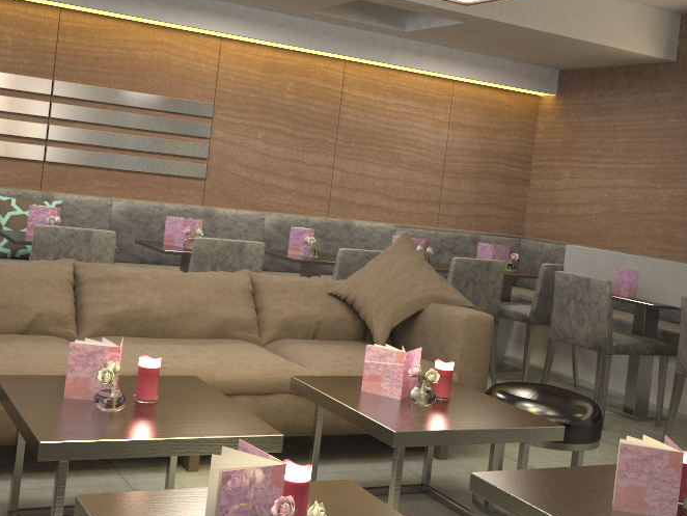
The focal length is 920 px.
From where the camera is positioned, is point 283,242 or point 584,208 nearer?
point 283,242

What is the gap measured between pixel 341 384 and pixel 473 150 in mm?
4226

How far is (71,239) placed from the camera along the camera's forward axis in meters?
4.17

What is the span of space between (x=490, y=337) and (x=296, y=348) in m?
0.83

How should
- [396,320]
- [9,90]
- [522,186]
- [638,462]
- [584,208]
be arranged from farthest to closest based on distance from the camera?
[522,186], [584,208], [9,90], [396,320], [638,462]

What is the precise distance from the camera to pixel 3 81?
5.29 metres

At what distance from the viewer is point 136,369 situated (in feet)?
10.5

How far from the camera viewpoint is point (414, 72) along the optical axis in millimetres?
6744

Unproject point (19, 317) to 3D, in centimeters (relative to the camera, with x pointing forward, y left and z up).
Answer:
(340, 122, -22)

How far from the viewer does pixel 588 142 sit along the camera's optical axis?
6.93 meters

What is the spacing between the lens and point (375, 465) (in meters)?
3.76

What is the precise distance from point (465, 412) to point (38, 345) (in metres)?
1.53

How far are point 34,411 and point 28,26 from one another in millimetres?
3580

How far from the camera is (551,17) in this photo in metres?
5.70

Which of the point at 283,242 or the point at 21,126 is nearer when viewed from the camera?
the point at 21,126

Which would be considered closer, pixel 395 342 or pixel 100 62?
pixel 395 342

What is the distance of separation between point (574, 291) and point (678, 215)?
160cm

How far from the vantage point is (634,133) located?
259 inches

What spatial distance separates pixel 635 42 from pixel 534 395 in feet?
11.7

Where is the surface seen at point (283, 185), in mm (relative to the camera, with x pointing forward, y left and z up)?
(6345, 415, 505)

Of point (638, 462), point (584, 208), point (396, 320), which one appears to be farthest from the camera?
point (584, 208)

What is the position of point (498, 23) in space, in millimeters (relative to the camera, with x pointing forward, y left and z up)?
(5563, -944, 1428)

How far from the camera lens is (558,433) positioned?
9.97ft
